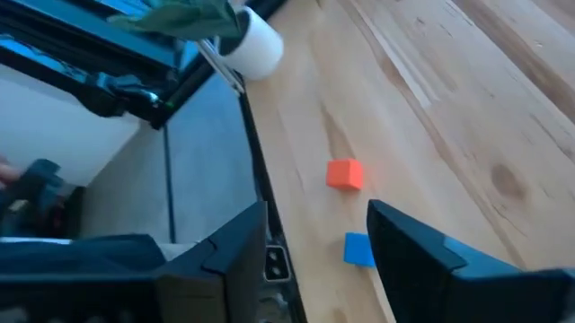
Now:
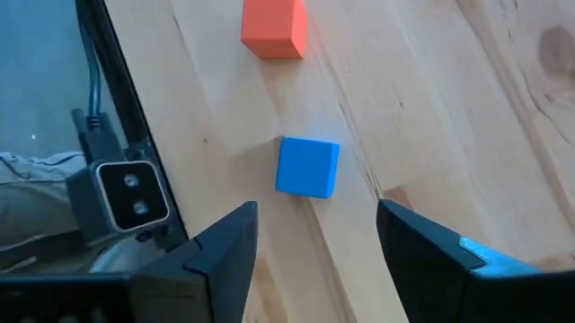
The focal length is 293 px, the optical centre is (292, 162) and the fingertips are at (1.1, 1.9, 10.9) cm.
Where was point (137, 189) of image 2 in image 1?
[275, 261]
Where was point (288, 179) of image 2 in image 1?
[351, 255]
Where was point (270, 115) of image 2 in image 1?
[345, 221]
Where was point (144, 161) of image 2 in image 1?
[279, 246]
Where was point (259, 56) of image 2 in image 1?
[338, 190]
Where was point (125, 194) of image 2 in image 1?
[269, 262]
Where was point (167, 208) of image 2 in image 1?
[289, 273]
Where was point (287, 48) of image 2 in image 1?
[350, 187]
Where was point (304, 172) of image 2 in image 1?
[357, 250]
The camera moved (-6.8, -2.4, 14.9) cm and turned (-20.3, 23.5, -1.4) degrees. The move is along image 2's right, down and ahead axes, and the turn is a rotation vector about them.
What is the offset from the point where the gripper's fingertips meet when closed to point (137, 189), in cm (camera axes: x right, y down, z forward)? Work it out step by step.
Same point in image 1: (275, 261)
Lens distortion: small
Without the rotation = (275, 261) rotated by (20.3, -23.5, 1.4) degrees = (146, 155)
Shift in y = 155 − 189 = -34 px
Pixels from centre = 155 − 162 = -7 px
Depth = (focal length × move down − pixels from centre × move ahead) / shift = (293 × (-2.4) − (-7) × 14.9) / (-34) = (-703.2 − (-104.3)) / (-34) = -598.9 / (-34) = 17.6 cm
Right of the camera = (x − centre x) × depth / focal length = (137 − 292) × 17.6 / 293 = -9.3 cm
Down from the camera = (y − centre y) × depth / focal length = (189 − 162) × 17.6 / 293 = 1.6 cm
From the fingertips = (right, down, depth) − fingertips = (-9.3, 1.6, 17.6) − (1.1, 1.9, 10.9) = (-10.4, -0.3, 6.7) cm
Would the fingertips close on that exact spot? no
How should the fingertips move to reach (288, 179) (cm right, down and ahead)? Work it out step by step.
Same point in image 1: (351, 255)
Lens distortion: small
Without the rotation = (351, 255) rotated by (20.3, -23.5, 1.4) degrees = (227, 147)
Shift in x = 227 − 288 = -61 px
Pixels from centre = 227 − 292 = -65 px
Depth = (focal length × move right − pixels from centre × move ahead) / shift = (293 × (-6.8) − (-65) × 14.9) / (-61) = (-1992.4 − (-968.5)) / (-61) = -1023.9 / (-61) = 16.8 cm
Right of the camera = (x − centre x) × depth / focal length = (288 − 292) × 16.8 / 293 = -0.2 cm
Down from the camera = (y − centre y) × depth / focal length = (179 − 162) × 16.8 / 293 = 1.0 cm
From the fingertips = (right, down, depth) − fingertips = (-0.2, 1.0, 16.8) − (1.1, 1.9, 10.9) = (-1.3, -0.9, 5.9) cm
Would the fingertips close on that exact spot? no
